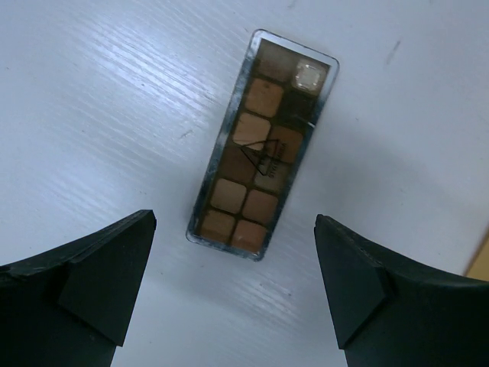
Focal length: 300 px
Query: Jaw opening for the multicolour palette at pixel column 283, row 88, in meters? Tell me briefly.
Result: About 0.053 m, judging by the image.
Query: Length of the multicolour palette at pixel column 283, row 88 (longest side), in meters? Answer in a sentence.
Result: I make the multicolour palette at pixel column 283, row 88 about 0.134 m.
